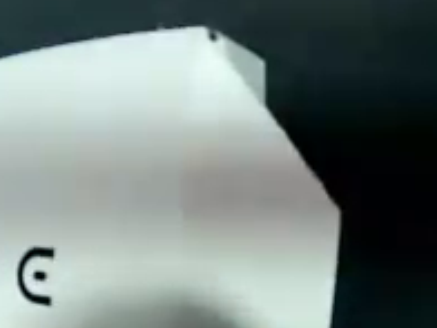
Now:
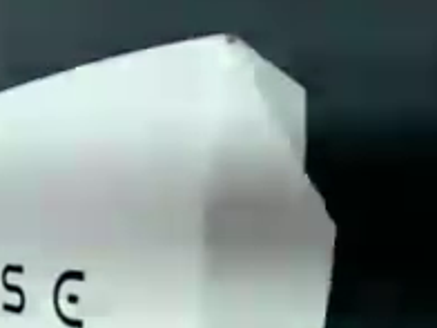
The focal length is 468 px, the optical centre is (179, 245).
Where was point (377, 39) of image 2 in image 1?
[328, 10]
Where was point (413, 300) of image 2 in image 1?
[363, 244]
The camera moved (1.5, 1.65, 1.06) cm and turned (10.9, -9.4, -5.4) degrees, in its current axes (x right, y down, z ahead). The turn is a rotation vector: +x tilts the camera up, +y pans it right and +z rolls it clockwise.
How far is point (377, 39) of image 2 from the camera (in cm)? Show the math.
Same point in image 1: (328, 10)
Lens distortion: too large to triangulate
Depth by eye: about 11.6 cm
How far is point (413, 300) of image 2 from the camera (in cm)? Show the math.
Same point in image 1: (363, 244)
Lens distortion: too large to triangulate
Depth by eye: about 11.4 cm
